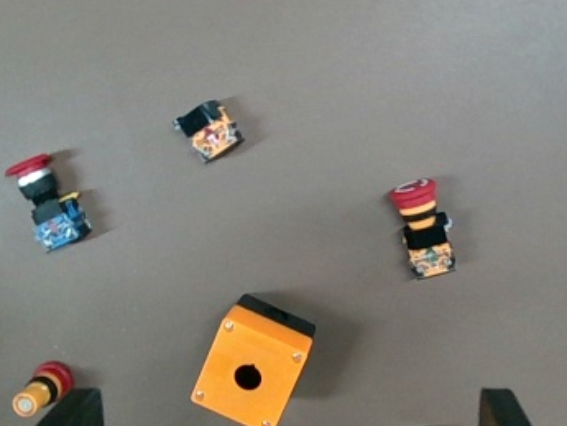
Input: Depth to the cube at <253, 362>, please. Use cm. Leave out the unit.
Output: 50.6
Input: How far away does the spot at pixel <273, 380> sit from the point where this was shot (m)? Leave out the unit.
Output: 0.506
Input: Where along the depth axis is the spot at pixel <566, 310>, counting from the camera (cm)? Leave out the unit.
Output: 51.6
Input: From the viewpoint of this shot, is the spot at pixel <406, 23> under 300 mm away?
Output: no
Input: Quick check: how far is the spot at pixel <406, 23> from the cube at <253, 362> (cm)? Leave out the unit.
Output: 29.4
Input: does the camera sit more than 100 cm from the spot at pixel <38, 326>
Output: no
